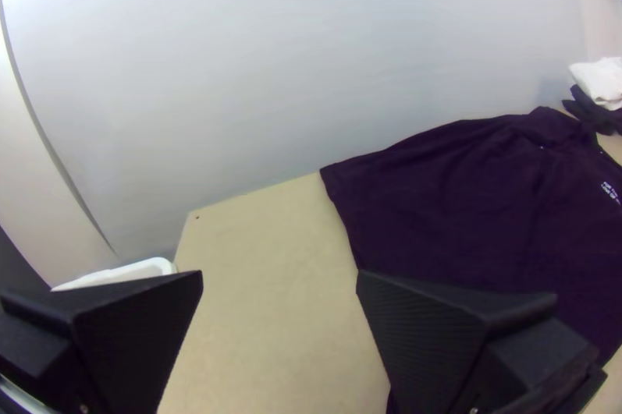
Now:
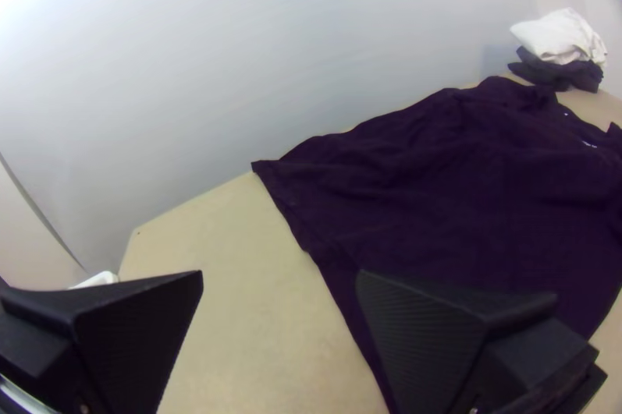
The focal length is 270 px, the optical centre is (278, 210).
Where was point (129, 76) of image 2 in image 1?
[204, 47]
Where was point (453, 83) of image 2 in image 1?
[512, 110]
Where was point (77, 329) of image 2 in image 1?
on the gripper
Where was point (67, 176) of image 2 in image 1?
[110, 147]
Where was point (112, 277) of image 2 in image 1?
[168, 265]
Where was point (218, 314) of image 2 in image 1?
[331, 324]
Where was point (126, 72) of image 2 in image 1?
[200, 41]
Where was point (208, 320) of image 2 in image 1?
[320, 330]
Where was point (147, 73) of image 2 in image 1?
[224, 47]
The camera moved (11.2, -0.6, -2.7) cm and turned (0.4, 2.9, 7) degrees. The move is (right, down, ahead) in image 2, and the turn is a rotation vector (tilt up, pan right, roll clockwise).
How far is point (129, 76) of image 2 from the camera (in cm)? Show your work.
Same point in image 1: (204, 47)
Lens distortion: too large to triangulate
Estimated depth ~ 45.7 cm
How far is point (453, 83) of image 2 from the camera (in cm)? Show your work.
Same point in image 1: (512, 110)
Lens distortion: too large to triangulate
Estimated depth ~ 56.3 cm
